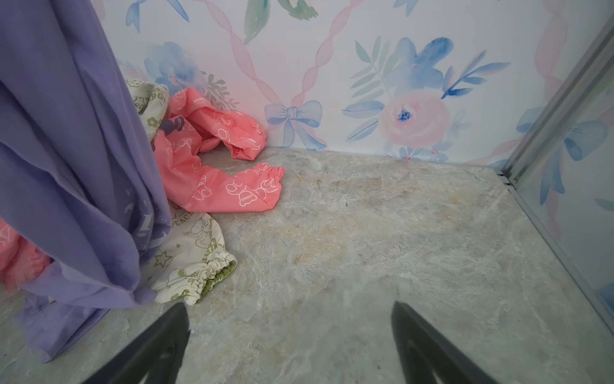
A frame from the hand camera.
Query: In 3D, how far are the fingertips from the coral-pink cloth near 199,187?
Result: 360 millimeters
Query: Measured only along the gripper's pointing direction, how far away from the fingertips is the cream garment near 150,93?
Result: 364 millimeters
Query: Which side of the fingers is the cream garment near 150,93 on, and how far over?
Result: left 249 millimeters
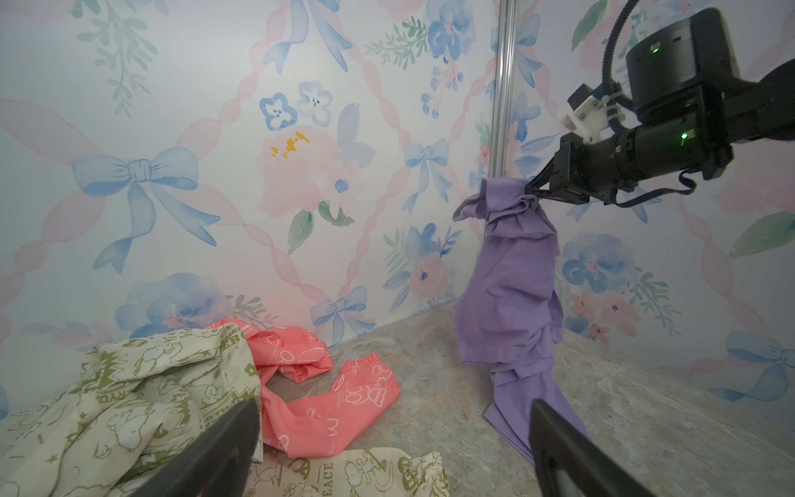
Query: In 3D, how far are the fingertips from the plain lavender-purple soft fabric cloth near 509,313?
Result: 382 millimeters
Query: Measured only along the gripper's pointing direction, how far away from the fingertips is the coral-pink cloth near 310,427?
Result: 180 millimeters
Query: Which side of the fingers is the coral-pink cloth near 310,427 on, and how far over?
Result: left 106 millimeters
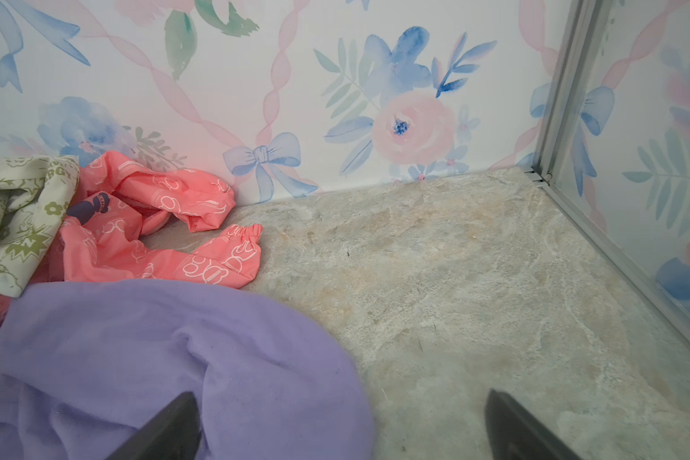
Query: In 3D, how far are the fingertips from the plain lavender-purple soft fabric cloth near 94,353?
Result: 325 millimeters
